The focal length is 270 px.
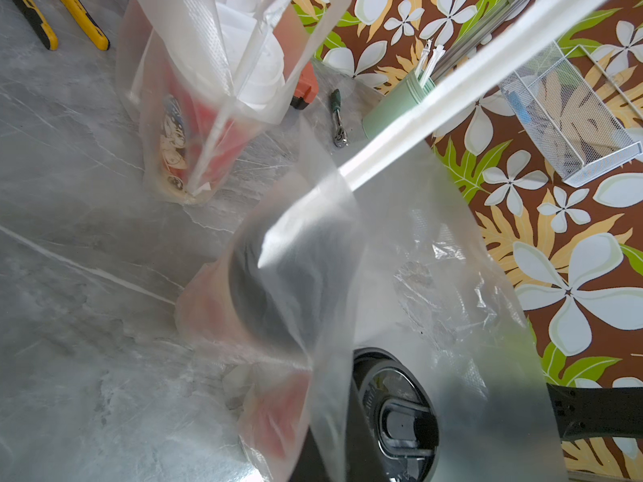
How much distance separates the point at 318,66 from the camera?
0.630 meters

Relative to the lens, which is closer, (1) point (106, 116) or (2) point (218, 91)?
(2) point (218, 91)

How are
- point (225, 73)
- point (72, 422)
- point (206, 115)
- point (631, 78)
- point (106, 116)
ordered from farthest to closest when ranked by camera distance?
point (631, 78)
point (106, 116)
point (72, 422)
point (206, 115)
point (225, 73)

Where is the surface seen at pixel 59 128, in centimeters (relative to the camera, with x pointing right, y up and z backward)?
(-25.4, 10.2, -27.6)

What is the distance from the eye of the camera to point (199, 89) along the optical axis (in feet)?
0.585

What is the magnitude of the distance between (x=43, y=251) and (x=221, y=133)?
0.180 m

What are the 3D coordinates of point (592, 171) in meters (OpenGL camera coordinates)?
(0.520, 0.124, -0.486)

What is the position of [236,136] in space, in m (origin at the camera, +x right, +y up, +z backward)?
(-0.068, 0.079, -0.223)

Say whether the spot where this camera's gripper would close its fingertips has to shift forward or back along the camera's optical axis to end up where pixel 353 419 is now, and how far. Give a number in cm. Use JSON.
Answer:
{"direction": "back", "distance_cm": 2.3}

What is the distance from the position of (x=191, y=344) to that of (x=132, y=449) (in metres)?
0.082

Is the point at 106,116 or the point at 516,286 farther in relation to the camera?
the point at 516,286

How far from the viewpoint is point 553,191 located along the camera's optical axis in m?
0.601

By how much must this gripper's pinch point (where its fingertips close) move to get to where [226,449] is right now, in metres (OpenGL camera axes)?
(-0.095, -0.137, -0.170)

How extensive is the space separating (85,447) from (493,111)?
36.50 inches

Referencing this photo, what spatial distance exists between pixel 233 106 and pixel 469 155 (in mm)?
756

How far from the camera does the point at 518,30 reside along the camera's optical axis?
0.206 ft

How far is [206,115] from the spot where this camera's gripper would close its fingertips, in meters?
0.186

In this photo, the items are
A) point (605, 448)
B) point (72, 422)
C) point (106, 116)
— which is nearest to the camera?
point (72, 422)

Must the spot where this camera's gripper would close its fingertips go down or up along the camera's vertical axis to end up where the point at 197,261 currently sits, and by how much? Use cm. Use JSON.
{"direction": "up", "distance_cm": 2.8}

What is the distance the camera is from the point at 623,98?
509mm

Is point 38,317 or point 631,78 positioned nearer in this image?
point 38,317

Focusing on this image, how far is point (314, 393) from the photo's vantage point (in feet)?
0.265

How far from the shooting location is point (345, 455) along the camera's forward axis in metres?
0.064

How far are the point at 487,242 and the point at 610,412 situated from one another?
1.520 ft

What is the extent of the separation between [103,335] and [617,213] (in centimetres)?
85.2

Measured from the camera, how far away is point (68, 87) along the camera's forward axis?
294 mm

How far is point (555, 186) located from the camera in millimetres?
597
